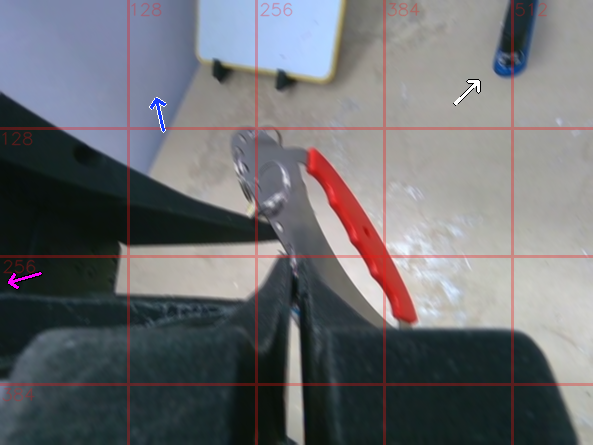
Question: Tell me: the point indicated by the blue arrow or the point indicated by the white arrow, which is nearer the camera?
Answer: the point indicated by the white arrow

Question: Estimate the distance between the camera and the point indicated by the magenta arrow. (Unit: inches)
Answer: 4.6 inches

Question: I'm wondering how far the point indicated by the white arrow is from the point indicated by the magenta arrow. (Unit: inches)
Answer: 21.0 inches

